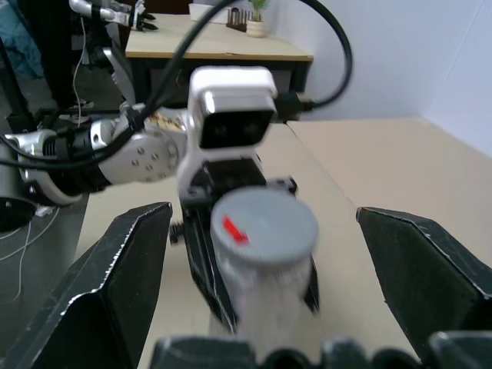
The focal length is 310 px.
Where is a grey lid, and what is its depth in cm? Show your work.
Location: (279, 226)
Endpoints: (211, 223), (316, 231)
Size in the image = √((316 - 211)² + (231 - 223)²) = 105 px
Real size ≈ 4.4 cm
Distance = focal length · real size / size in the image = 310 · 4.4 / 105 = 13.0 cm
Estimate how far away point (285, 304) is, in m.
0.13
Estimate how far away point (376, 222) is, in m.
0.09
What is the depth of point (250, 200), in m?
0.14
